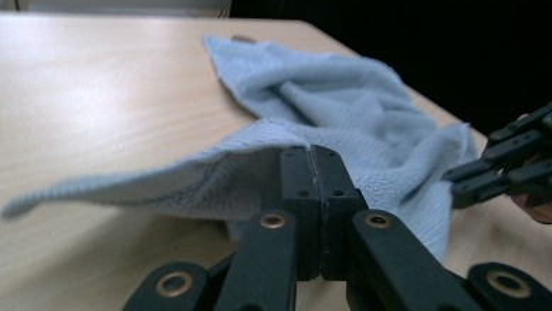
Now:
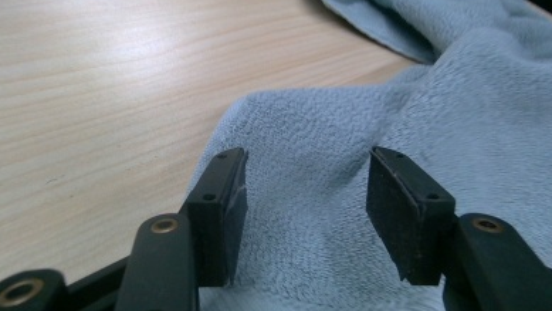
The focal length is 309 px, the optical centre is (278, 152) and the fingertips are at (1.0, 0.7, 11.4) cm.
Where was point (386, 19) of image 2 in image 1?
[294, 114]
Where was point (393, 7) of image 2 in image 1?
[296, 106]
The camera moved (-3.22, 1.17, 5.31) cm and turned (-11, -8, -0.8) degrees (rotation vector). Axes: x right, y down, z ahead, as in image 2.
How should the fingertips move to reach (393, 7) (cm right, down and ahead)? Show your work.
Same point in image 1: (296, 106)
Lens distortion: small
Without the rotation = (296, 106) rotated by (11, 8, 0.8) degrees = (343, 42)
Disparity in x = 343 - 393 = -50 px
Pixels from centre = 343 - 278 = 65 px
Depth = (focal length * move right - pixels from centre * move ahead) / disparity = (309 * (-3.22) - 65 * 5.31) / (-50) = (-994.98 - 345.15) / (-50) = -1340.13 / (-50) = 26.8 cm
Right of the camera = (x - centre x) * depth / focal length = (393 - 278) * 26.8 / 309 = 10.0 cm
Down from the camera = (y - centre y) * depth / focal length = (7 - 152) * 26.8 / 309 = -12.6 cm
From the fingertips = (right, down, depth) - fingertips = (10.0, -12.6, 26.8) - (1.0, 0.7, 11.4) = (9.0, -13.3, 15.4) cm
Between the fingers? no
